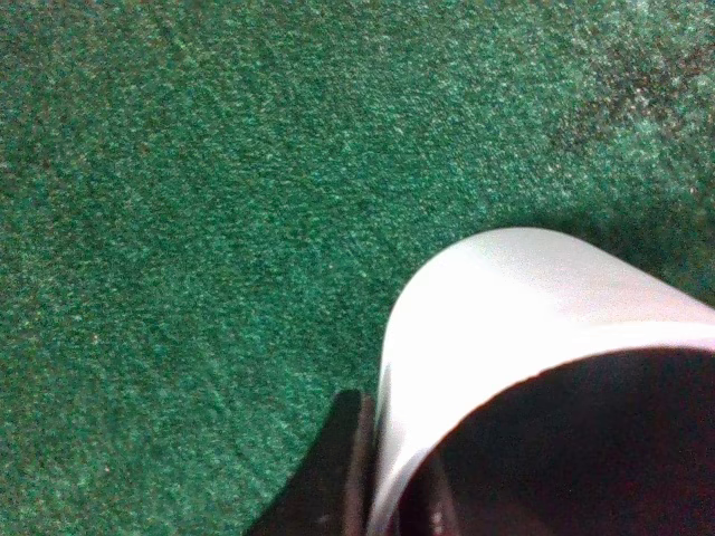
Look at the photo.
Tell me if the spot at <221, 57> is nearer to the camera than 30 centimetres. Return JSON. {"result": true}
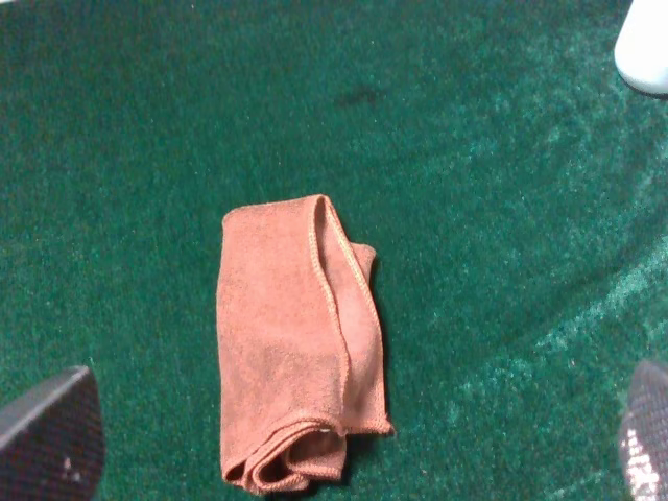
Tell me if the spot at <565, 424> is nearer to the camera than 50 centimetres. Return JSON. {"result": true}
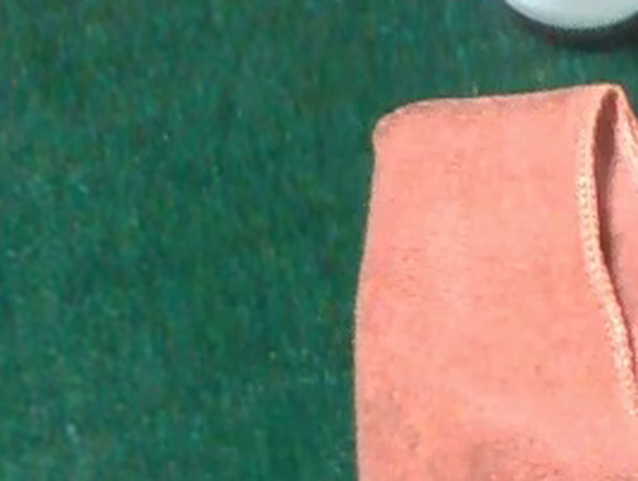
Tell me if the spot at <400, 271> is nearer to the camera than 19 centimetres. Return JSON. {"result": false}
